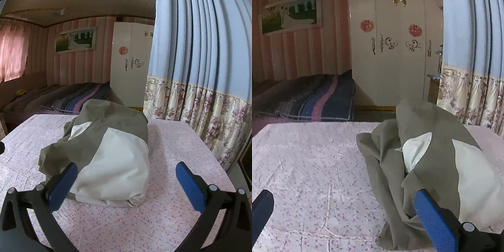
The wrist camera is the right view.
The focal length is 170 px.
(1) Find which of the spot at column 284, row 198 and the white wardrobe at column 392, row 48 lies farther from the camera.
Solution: The white wardrobe at column 392, row 48 is farther.
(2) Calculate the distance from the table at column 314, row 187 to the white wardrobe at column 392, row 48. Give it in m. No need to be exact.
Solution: Somewhere around 2.58 m.
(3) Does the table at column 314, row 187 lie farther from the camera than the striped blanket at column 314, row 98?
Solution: Nope.
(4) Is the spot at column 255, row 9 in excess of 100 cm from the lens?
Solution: Yep.
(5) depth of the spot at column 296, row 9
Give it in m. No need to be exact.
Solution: Roughly 2.43 m.
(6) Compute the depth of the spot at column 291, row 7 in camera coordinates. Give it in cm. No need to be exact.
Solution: That's 239 cm.
